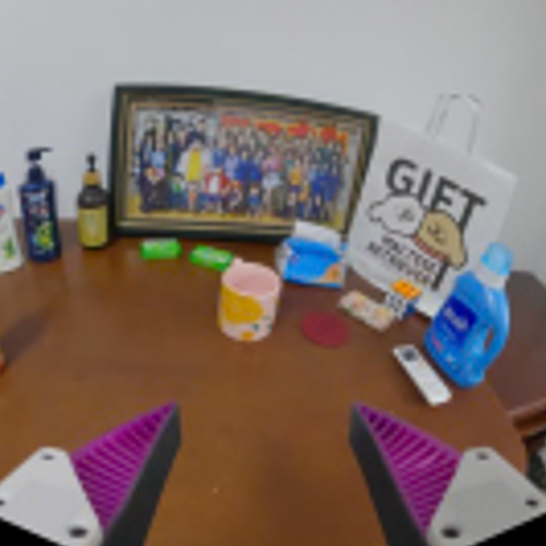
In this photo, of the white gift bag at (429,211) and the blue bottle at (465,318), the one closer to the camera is the blue bottle.
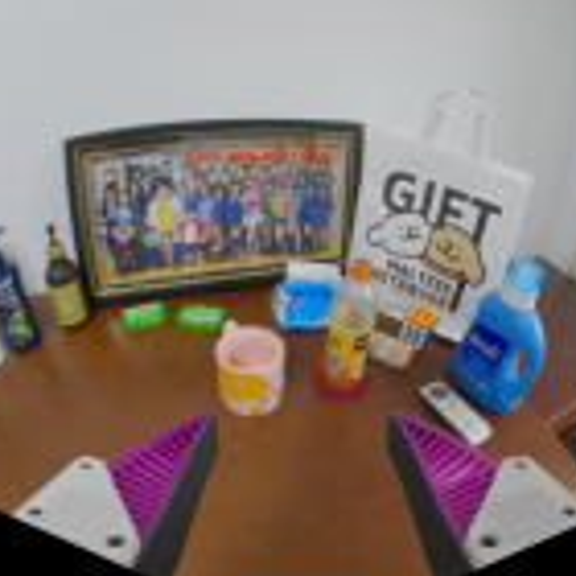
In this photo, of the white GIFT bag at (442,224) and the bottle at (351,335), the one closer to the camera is the bottle.
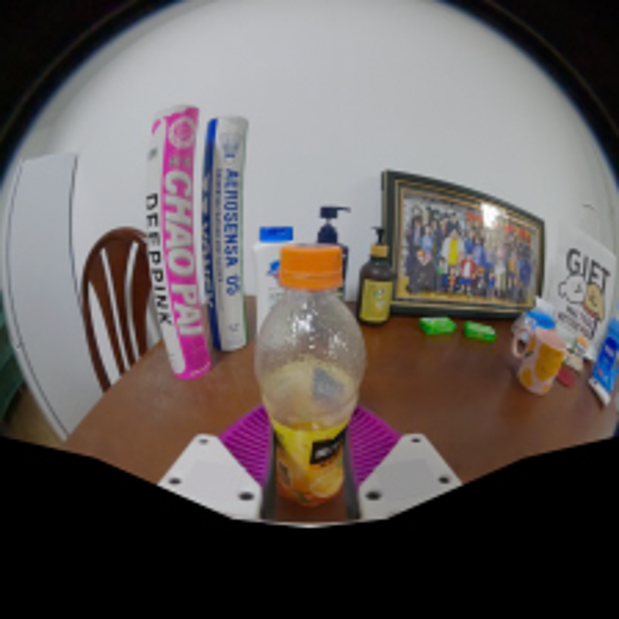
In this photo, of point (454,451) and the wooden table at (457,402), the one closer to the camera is point (454,451).
